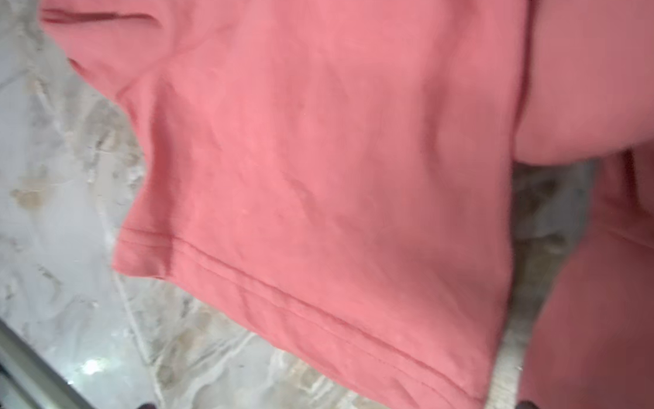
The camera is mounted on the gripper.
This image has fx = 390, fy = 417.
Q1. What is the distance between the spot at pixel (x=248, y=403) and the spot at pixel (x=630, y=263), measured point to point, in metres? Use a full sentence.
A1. From the spot at pixel (x=248, y=403) to the spot at pixel (x=630, y=263) it is 0.170 m.

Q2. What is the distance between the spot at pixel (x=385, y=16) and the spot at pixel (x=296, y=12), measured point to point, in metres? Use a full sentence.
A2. From the spot at pixel (x=385, y=16) to the spot at pixel (x=296, y=12) it is 0.040 m.

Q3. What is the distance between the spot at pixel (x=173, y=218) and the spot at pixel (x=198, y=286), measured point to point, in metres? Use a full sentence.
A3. From the spot at pixel (x=173, y=218) to the spot at pixel (x=198, y=286) it is 0.036 m.

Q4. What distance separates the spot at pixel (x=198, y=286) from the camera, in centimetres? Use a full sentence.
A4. In this image, the depth of the spot at pixel (x=198, y=286) is roughly 20.3 cm.

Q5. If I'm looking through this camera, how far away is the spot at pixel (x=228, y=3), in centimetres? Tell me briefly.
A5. The spot at pixel (x=228, y=3) sits 18.8 cm from the camera.

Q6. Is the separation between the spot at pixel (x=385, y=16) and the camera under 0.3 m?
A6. Yep.

